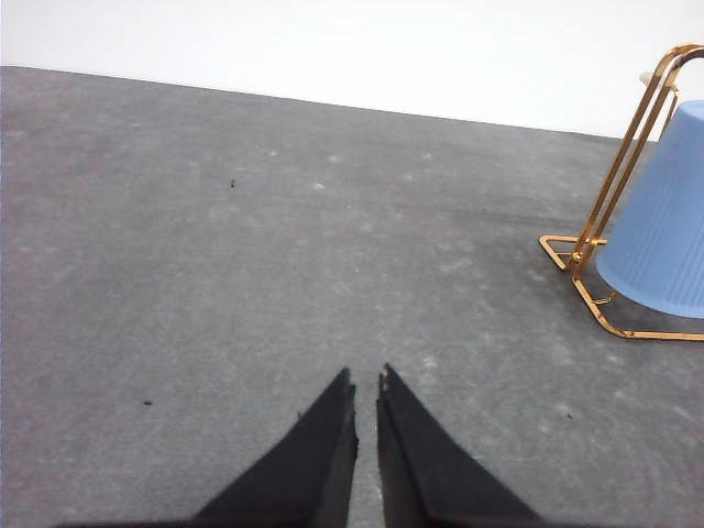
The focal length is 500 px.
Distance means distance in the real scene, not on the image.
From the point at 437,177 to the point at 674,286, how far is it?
0.282m

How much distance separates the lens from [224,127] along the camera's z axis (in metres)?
0.570

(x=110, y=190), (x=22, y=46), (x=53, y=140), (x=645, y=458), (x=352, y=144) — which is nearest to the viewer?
(x=645, y=458)

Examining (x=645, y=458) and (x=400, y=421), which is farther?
(x=645, y=458)

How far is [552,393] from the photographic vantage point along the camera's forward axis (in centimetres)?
29.1

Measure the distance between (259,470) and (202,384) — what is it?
7.56 inches

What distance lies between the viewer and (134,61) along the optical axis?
0.654 m

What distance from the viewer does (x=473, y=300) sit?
357 mm

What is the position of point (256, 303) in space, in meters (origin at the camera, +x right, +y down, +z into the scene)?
(-0.070, 0.025, 0.319)

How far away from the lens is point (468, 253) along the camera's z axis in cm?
41.1

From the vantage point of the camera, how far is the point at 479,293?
0.366 metres

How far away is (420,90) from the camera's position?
69.8 centimetres

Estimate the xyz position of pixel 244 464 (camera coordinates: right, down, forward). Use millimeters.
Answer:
(-54, 90, 224)

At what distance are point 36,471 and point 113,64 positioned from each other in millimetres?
596

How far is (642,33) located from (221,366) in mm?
703

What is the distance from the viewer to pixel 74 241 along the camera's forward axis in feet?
1.132

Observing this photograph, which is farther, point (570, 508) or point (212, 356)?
point (212, 356)

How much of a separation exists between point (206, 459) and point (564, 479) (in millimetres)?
169

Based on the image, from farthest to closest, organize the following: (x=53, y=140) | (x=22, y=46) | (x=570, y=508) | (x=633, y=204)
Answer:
1. (x=22, y=46)
2. (x=53, y=140)
3. (x=633, y=204)
4. (x=570, y=508)

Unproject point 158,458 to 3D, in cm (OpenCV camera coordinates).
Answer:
(-9.1, 8.6, 22.1)

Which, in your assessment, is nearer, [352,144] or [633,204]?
[633,204]

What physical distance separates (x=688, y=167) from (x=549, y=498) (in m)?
0.190

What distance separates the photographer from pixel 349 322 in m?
0.316
